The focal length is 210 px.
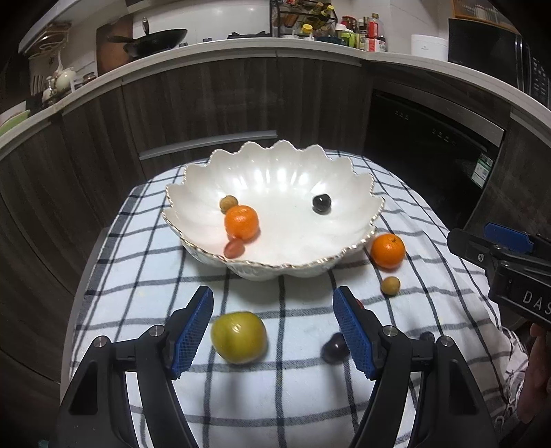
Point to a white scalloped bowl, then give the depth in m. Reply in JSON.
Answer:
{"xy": [282, 172], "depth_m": 0.365}

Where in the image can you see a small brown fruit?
[228,203]

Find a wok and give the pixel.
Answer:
[158, 36]

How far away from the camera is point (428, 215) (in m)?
0.306

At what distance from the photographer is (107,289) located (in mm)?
210

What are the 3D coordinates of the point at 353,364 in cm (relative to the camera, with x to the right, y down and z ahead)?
(7.5, 11.9, 15.9)

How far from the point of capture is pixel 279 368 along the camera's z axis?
0.161 m

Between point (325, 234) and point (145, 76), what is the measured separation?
0.806 meters

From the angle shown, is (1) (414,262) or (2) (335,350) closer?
(2) (335,350)

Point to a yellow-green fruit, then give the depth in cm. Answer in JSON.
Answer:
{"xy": [239, 337], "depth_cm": 14.5}

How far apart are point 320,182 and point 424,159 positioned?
470 mm

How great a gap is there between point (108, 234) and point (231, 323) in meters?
0.277

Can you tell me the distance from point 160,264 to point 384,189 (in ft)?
1.319

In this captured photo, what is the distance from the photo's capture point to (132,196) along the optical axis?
0.353 m

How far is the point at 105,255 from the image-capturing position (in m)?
0.246

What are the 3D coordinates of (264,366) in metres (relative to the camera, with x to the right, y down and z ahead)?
(-0.008, 0.118, 0.163)

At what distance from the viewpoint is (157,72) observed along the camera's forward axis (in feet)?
1.649

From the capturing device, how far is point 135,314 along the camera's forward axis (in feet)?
0.631

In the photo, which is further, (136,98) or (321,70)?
(321,70)

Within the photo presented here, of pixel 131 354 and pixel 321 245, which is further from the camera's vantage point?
pixel 321 245

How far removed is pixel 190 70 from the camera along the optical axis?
21.05 inches

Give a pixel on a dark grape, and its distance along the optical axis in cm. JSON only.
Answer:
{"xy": [333, 348], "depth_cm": 15.6}

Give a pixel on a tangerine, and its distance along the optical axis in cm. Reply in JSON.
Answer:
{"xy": [241, 222], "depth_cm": 25.1}
